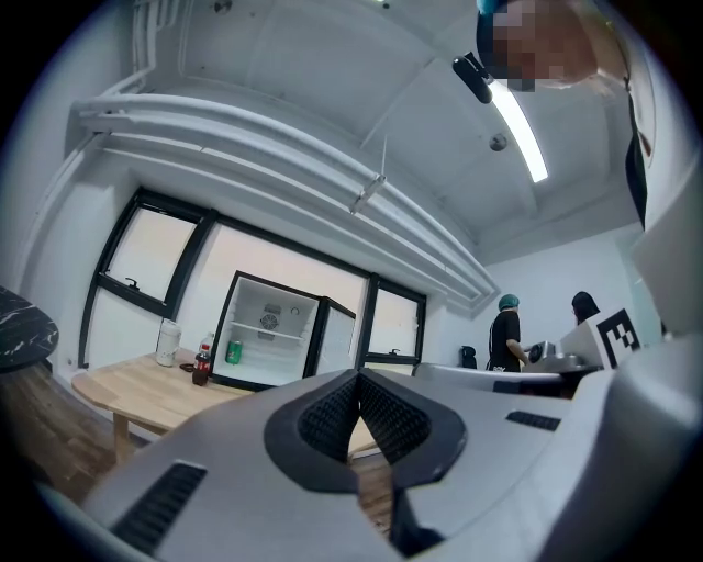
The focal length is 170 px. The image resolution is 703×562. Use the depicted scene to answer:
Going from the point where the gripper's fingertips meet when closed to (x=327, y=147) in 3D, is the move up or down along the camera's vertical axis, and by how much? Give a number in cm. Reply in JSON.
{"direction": "up", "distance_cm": 84.3}

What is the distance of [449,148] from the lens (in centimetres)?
148.2

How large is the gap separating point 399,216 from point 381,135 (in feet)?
3.897

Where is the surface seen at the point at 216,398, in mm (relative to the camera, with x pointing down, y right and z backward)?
(387, -460, -389)

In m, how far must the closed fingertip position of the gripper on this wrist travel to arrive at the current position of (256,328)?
0.809

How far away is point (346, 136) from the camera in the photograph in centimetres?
152.9

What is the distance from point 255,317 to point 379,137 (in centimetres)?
218.6

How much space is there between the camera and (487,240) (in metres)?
2.514

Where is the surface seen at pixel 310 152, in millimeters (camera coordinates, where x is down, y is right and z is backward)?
(-763, -255, -792)

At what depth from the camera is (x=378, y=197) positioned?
118.4 centimetres

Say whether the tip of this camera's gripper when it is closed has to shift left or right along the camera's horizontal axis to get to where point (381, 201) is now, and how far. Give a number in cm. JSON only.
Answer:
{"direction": "right", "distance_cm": 20.4}

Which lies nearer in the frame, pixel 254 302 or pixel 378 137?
pixel 254 302

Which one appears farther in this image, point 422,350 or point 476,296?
point 476,296

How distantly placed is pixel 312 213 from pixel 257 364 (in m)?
1.147

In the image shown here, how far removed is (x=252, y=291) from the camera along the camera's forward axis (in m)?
0.800

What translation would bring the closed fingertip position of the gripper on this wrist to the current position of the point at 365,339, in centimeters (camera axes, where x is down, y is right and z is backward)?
(49.2, 9.6, -144.2)

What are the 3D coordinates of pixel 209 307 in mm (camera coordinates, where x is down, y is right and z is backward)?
(184, -1099, -1011)

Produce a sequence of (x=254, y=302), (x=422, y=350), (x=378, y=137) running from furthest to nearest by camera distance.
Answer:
(x=422, y=350)
(x=378, y=137)
(x=254, y=302)

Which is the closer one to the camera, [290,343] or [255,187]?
[290,343]

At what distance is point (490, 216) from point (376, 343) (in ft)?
9.181

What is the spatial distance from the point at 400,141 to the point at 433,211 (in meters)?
1.033

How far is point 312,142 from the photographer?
0.753 m

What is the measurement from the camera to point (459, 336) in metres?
2.103

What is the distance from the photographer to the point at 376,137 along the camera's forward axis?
1.554 m

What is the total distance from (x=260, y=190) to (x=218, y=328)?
107.4 cm

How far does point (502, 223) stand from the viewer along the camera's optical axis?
2281 millimetres

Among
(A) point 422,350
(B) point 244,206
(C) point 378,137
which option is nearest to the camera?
(B) point 244,206
